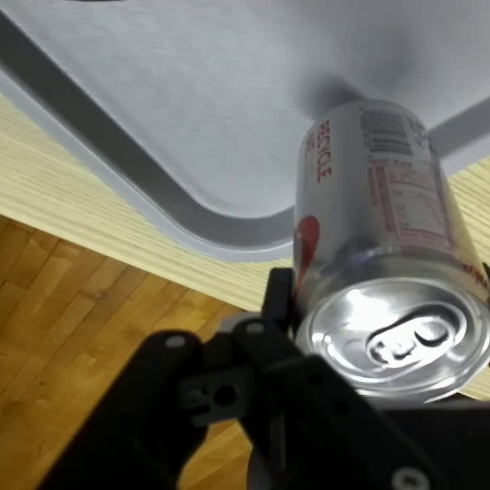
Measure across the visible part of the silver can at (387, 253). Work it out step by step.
True size ≈ 5.5 cm
Edge pixels: (293, 292), (463, 222)
Apparent size = √((463 - 293)² + (292 - 222)²) = 184 px
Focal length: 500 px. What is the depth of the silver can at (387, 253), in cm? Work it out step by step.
Depth = focal length × true size / apparent size = 500 × 5.5 / 184 = 14.9 cm
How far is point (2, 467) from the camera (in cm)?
204.8
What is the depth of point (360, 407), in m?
0.083
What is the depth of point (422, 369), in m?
0.141
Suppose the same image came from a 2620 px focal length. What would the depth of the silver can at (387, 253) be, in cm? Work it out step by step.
Depth = focal length × true size / apparent size = 2620 × 5.5 / 184 = 78.3 cm
